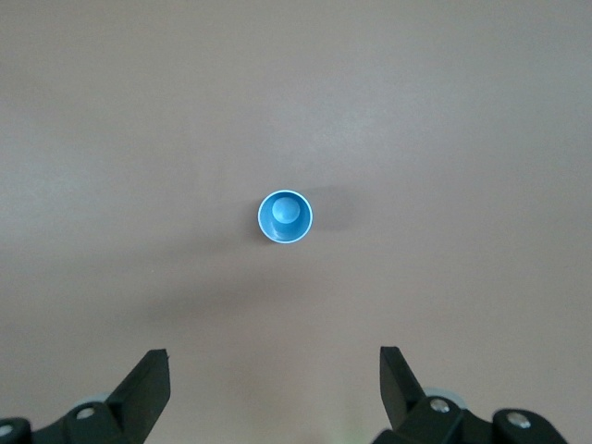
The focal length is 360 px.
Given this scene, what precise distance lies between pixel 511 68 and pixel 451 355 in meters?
0.512

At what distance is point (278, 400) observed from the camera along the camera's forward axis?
679 mm

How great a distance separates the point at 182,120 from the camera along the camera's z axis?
0.602 metres

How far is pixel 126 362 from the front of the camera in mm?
668

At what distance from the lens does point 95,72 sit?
59.0cm

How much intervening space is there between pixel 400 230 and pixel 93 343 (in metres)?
0.601

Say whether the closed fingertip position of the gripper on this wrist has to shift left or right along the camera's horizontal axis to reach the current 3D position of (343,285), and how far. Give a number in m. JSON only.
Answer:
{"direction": "right", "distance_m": 0.092}

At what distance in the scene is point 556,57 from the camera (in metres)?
0.583

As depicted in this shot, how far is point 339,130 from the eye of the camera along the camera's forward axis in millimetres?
608

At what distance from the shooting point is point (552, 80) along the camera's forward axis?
0.588m

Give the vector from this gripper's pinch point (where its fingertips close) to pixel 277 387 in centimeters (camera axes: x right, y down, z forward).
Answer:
(-2.8, 25.0, 51.1)

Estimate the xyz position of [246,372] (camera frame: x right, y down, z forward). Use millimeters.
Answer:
(-97, 280, 671)

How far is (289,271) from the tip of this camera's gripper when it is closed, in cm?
47.9

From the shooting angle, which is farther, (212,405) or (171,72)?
(212,405)

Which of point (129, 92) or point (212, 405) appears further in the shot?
point (212, 405)

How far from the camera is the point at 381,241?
2.079 ft

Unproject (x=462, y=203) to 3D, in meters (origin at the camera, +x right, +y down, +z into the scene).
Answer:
(0.285, -0.036, 0.621)

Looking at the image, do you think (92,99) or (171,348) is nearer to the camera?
(92,99)

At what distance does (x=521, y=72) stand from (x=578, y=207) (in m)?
0.255

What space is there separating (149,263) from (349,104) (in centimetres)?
44.7

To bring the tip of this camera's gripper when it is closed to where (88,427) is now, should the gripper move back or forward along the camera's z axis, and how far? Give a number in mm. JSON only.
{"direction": "back", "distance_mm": 66}

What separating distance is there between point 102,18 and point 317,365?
704mm

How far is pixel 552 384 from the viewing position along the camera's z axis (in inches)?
26.32

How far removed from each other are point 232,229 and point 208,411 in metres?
0.358

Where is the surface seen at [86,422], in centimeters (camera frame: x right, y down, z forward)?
(-6.0, 5.6, 10.0)
